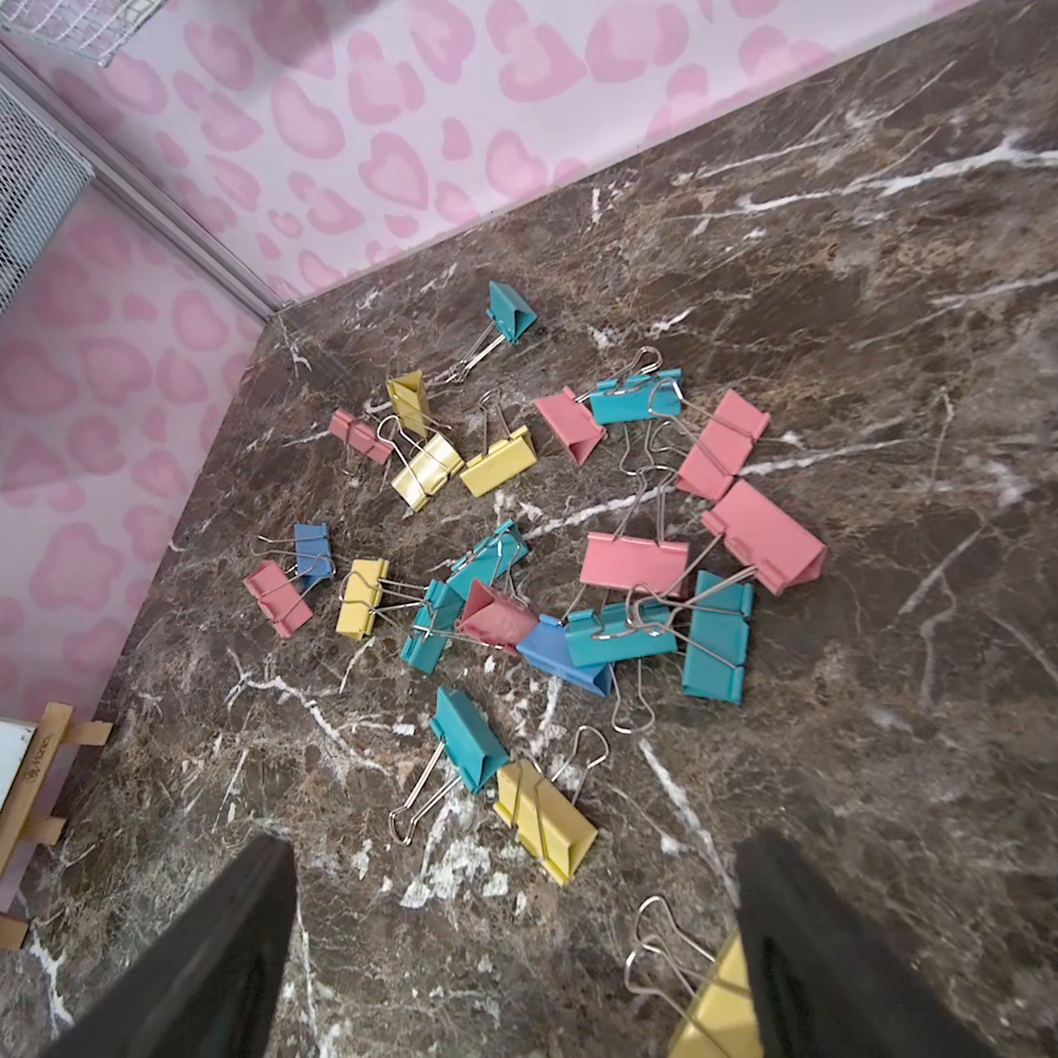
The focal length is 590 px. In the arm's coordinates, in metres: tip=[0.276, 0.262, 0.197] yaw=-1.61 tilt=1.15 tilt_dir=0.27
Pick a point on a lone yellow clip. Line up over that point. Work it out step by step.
Lone yellow clip: pixel (719, 999)
Where the gripper would land: (784, 921)
Error right in the picture: about -0.023 m
Error up in the picture: about -0.022 m
Picture right, in the arm's axes = (cos(yaw), sin(yaw)) = (cos(-1.61), sin(-1.61)) = (-0.039, -0.999)
Picture up, in the arm's axes = (-sin(yaw), cos(yaw)) = (0.999, -0.039)
Move = error right * picture right + error up * picture up = -0.023 * (-0.039, -0.999) + (-0.022) * (0.999, -0.039) = (-0.021, 0.024) m
New position = tip + move = (0.276, 0.262) + (-0.021, 0.024) = (0.255, 0.286) m
Distance to move = sqrt((-0.021)^2 + 0.024^2) = 0.032 m
Lined up before the move (within 0.02 m)? 0.032 >= 0.02, so no
